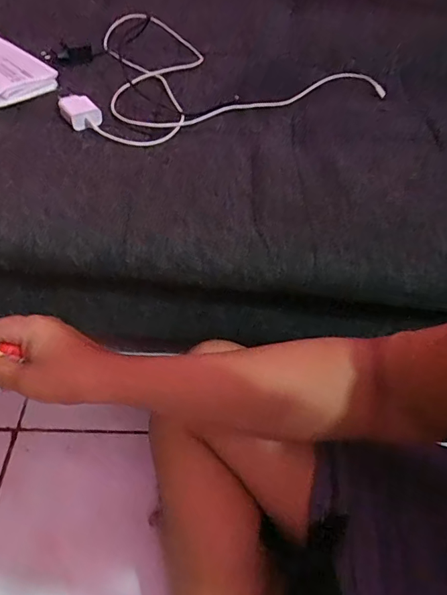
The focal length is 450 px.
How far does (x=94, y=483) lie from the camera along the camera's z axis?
24.95 inches

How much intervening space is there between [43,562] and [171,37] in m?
0.85

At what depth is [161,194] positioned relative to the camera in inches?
20.61

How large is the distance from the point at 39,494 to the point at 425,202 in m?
0.61

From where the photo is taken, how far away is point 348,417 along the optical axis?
1.285 feet

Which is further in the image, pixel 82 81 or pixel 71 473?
pixel 82 81

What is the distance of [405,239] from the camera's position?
509 millimetres

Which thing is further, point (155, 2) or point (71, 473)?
point (155, 2)

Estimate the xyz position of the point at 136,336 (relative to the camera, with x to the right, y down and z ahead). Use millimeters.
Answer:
(-123, 55, 641)

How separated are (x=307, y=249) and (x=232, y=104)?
0.30 meters

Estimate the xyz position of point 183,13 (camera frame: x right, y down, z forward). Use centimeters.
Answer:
(-10.7, -77.0, 121.9)

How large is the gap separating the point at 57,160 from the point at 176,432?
35.2 cm

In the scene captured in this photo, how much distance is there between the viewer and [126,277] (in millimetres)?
500

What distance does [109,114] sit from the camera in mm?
652

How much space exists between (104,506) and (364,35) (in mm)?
1083

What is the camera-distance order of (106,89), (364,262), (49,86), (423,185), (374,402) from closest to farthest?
(374,402), (364,262), (423,185), (49,86), (106,89)

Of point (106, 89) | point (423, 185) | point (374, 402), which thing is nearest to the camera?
point (374, 402)

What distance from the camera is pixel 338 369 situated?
15.45 inches

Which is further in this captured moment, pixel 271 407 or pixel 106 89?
pixel 106 89

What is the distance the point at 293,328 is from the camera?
1.970 ft

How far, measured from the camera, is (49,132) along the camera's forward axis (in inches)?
23.79

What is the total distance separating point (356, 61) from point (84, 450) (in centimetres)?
105.4

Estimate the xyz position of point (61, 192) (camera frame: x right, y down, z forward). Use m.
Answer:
(-0.186, -0.120, 0.517)
